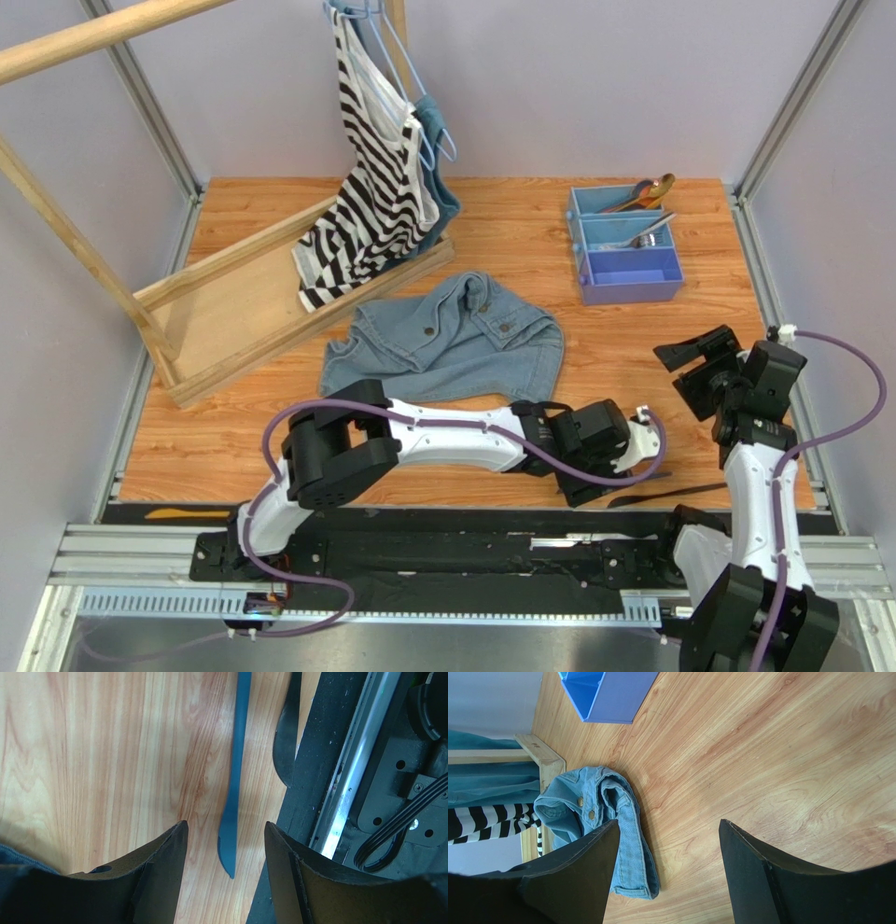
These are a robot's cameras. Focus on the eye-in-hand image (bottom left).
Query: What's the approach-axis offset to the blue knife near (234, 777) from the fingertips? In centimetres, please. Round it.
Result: Roughly 3 cm ahead of the tips.
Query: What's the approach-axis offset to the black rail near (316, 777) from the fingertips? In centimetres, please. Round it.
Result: Roughly 4 cm ahead of the tips.
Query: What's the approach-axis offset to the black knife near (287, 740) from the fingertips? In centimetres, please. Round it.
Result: Roughly 5 cm ahead of the tips.
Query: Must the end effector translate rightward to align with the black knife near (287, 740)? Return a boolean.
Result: True
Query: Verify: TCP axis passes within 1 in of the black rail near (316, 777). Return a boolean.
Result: False
